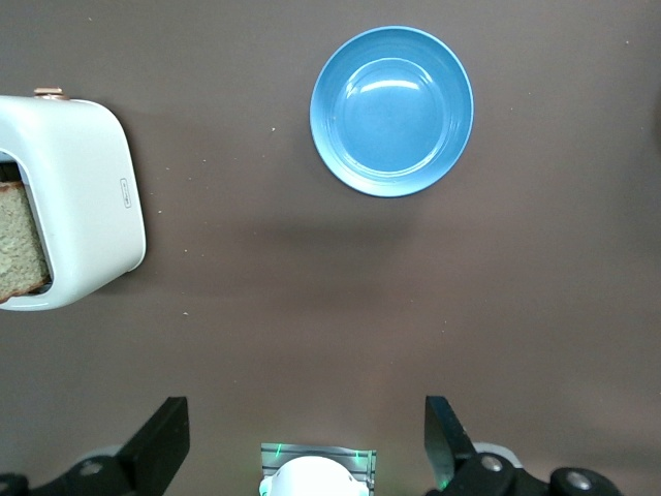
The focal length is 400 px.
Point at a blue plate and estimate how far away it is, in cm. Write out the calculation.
Location: (390, 107)
Edges: (391, 27), (391, 195)
Span in pixels = 195 - 27 = 168 px
Actual span ≈ 19.7 cm
Distance = focal length × actual span / span in pixels = 400 × 19.7 / 168 = 46.9 cm
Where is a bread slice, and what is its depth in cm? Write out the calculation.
Location: (24, 269)
Edges: (25, 191), (25, 292)
Span in pixels = 292 - 191 = 101 px
Actual span ≈ 10.3 cm
Distance = focal length × actual span / span in pixels = 400 × 10.3 / 101 = 40.8 cm
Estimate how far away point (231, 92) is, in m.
0.510
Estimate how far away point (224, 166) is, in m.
0.539
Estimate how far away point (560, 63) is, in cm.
48.3
